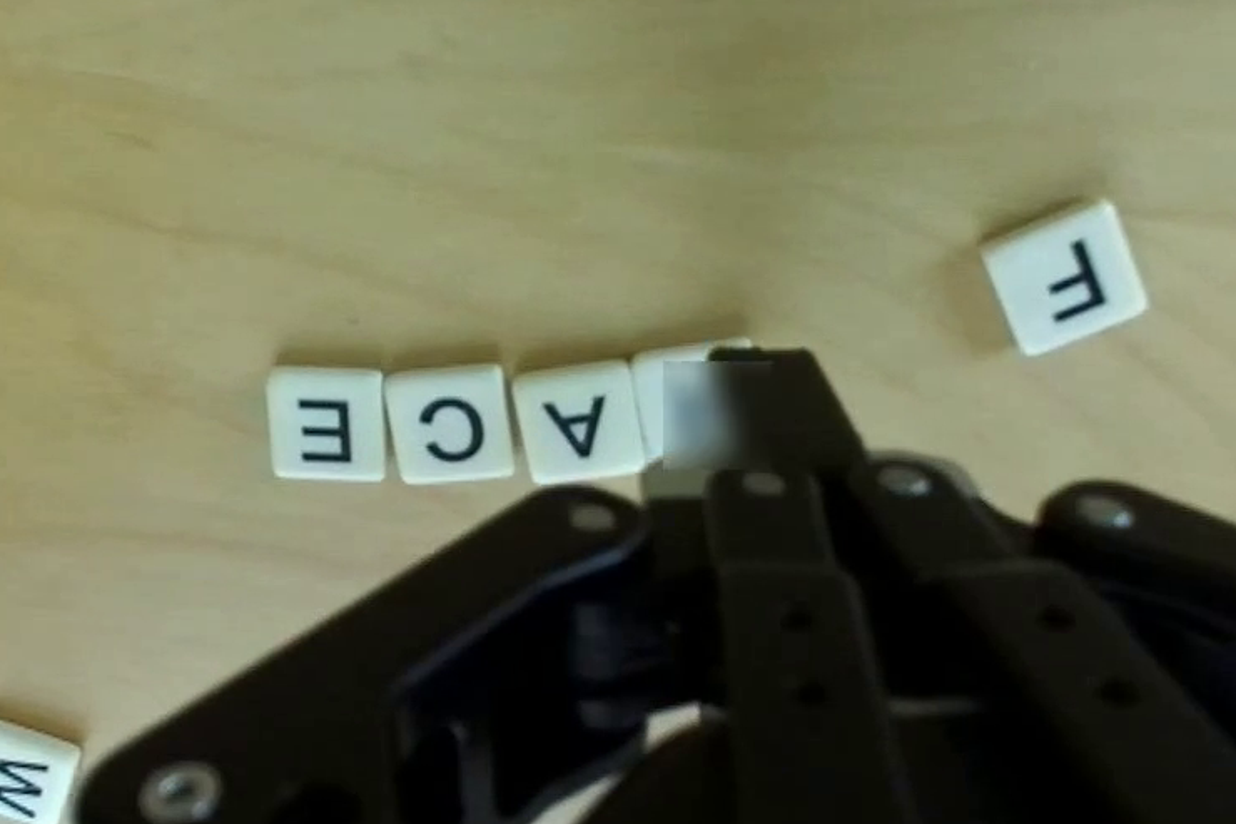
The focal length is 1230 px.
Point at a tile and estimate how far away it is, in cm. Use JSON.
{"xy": [1064, 274], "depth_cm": 17.9}
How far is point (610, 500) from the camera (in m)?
0.122
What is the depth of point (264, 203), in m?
0.187
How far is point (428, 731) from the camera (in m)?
0.096
